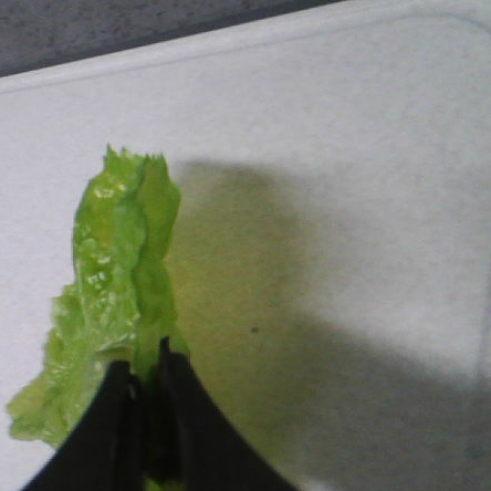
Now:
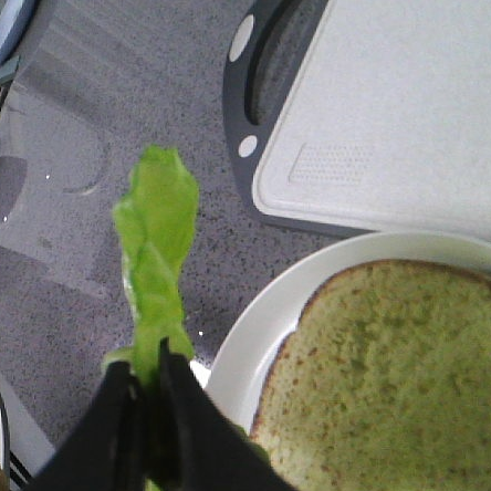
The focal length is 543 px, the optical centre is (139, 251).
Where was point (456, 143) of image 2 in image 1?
out of view
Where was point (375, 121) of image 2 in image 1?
out of view
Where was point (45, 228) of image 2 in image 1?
out of view
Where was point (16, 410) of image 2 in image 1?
out of view
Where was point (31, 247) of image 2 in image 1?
out of view
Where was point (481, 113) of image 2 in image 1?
[1, 440]
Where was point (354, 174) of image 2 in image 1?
out of view
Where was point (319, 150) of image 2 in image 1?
out of view
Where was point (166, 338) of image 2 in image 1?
moved
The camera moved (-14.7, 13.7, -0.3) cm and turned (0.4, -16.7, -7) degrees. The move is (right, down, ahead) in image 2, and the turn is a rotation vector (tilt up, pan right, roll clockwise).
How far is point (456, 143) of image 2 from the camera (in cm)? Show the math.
Same point in image 1: out of view, so can't triangulate
Depth ≈ 24.3 cm
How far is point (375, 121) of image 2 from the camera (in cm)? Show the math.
Same point in image 1: out of view, so can't triangulate
Depth ≈ 28.5 cm
